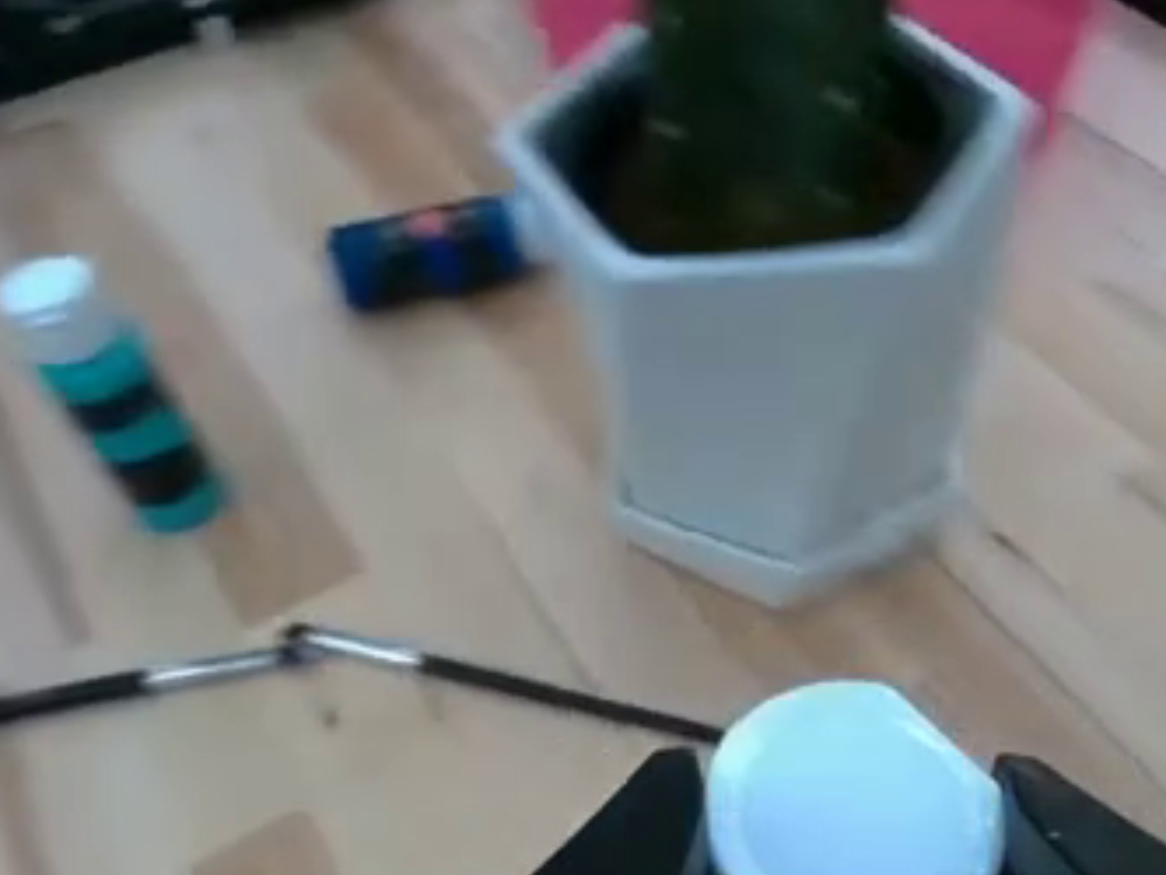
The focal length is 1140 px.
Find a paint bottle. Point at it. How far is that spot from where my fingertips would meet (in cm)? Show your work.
Where the fingertips would meet: pixel (848, 800), depth ≈ 10.9 cm
Paint bottle: pixel (82, 341), depth ≈ 35.3 cm
Forward = object depth − fingertip depth = 35.3 − 10.9 = 24.4 cm
Right of the fingertips ≈ -21.5 cm
Down from the fingertips ≈ -10.1 cm
Total distance = √(forward² + right² + down²) = √(24.4² + (-21.5)² + (-10.1)²) = 34.1 cm
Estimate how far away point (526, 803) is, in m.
0.345
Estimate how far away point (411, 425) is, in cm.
44.2
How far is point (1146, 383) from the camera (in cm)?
44.2
